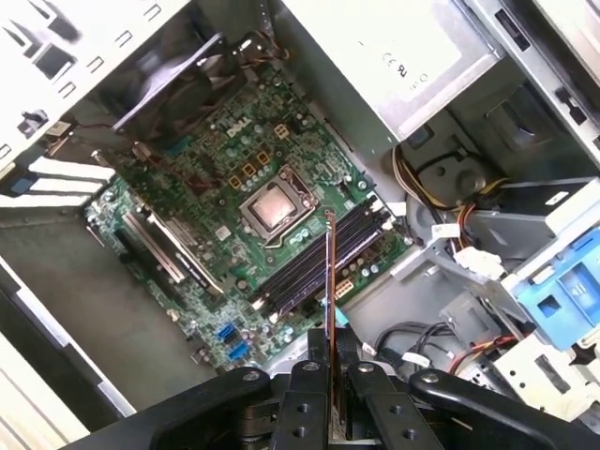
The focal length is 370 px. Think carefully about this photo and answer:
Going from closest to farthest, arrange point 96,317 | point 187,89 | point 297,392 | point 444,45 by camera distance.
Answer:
point 297,392
point 444,45
point 187,89
point 96,317

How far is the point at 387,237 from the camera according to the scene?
372 millimetres

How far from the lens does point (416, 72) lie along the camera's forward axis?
8.69 inches

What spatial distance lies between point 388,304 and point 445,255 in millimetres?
78

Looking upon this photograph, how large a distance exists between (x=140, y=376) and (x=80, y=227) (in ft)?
0.549

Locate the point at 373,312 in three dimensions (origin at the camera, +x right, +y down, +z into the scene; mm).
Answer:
(78, 89, 395)

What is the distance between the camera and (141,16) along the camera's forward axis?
0.680 feet

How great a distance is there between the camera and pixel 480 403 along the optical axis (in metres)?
0.095

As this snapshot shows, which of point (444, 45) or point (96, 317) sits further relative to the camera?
point (96, 317)

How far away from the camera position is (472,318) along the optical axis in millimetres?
332

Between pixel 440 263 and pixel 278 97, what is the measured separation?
21.8 cm

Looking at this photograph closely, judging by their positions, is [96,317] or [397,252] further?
[397,252]

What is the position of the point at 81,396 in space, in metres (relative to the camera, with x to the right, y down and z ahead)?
(-0.137, 0.104, 0.229)

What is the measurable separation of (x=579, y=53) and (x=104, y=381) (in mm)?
340

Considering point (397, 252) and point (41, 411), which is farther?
point (397, 252)

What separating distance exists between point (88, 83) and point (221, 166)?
0.167 metres

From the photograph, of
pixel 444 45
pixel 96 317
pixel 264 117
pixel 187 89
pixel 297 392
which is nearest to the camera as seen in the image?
pixel 297 392

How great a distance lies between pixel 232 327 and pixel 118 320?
0.109 m

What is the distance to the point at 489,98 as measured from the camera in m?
0.284

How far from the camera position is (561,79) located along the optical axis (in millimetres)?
210

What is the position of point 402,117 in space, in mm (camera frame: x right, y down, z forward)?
(62, -67, 223)

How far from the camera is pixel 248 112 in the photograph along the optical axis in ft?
1.201

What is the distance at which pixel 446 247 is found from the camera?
375 mm
